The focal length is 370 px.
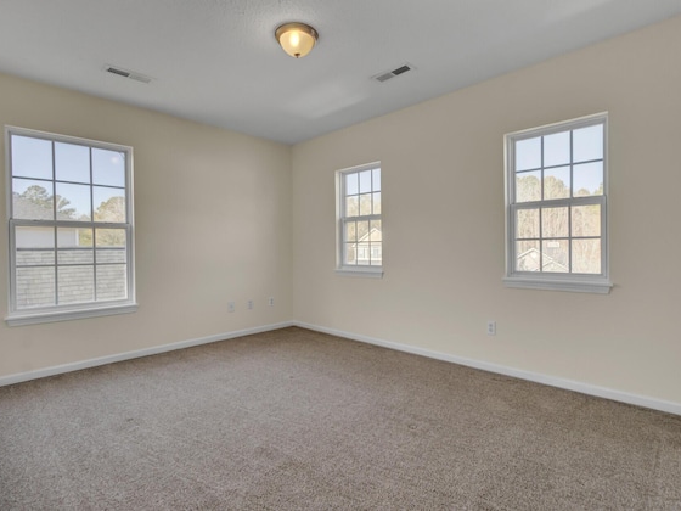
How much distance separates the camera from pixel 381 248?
4.46 metres

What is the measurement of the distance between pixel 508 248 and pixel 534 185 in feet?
1.95

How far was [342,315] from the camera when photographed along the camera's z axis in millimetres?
4919

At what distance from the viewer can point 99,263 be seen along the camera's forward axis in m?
3.90

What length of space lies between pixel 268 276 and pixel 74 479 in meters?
3.50

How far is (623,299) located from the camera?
2736 mm

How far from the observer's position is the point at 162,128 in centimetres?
429

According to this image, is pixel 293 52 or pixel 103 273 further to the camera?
pixel 103 273

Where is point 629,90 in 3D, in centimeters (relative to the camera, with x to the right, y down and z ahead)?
(213, -121, 268)

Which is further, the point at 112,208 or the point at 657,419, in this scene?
the point at 112,208

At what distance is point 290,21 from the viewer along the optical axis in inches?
100

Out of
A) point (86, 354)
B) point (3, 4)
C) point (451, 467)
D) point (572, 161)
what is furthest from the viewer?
point (86, 354)

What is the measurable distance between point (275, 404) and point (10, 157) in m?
3.17

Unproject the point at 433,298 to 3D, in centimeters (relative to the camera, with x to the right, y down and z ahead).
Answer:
(98, 45, 390)

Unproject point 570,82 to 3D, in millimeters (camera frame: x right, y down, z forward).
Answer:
(1861, -1396, 2952)

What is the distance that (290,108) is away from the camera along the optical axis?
4.15 metres

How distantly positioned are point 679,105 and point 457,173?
167 centimetres

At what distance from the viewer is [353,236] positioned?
16.1 feet

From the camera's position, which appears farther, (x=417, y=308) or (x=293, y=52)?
(x=417, y=308)

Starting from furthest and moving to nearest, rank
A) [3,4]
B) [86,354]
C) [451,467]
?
[86,354] → [3,4] → [451,467]

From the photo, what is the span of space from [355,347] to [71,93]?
3895 millimetres

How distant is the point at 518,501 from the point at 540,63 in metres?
3.22

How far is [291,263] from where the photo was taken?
5.62 m
